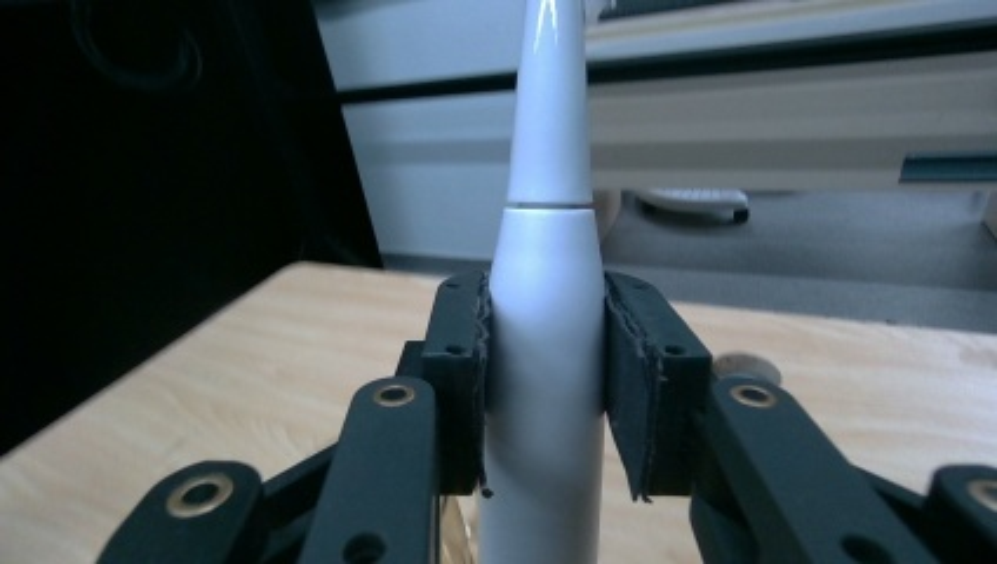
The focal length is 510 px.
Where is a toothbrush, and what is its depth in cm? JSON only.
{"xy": [542, 353], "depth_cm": 9.2}
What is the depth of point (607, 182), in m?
1.417
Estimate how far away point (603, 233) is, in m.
1.789
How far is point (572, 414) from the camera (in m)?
0.094
